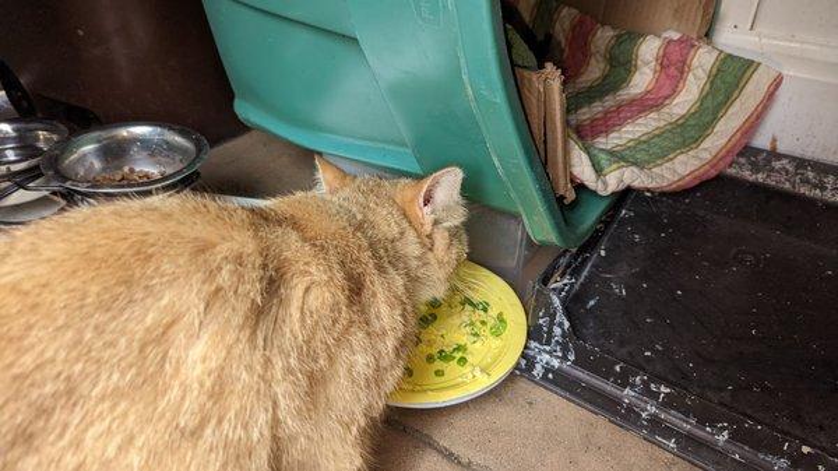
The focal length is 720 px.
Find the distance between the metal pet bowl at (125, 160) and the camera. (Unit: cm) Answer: The z-distance from the camera to the metal pet bowl at (125, 160) is 81.0 cm.
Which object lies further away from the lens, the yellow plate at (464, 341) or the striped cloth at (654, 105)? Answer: Comparing the striped cloth at (654, 105) and the yellow plate at (464, 341), the more distant object is the striped cloth.
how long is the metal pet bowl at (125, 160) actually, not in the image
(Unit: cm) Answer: The true length of the metal pet bowl at (125, 160), not its pixel size, is 20.4 cm.
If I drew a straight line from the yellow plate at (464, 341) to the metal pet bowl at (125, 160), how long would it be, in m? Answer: Going straight from the yellow plate at (464, 341) to the metal pet bowl at (125, 160) covers 0.440 m.
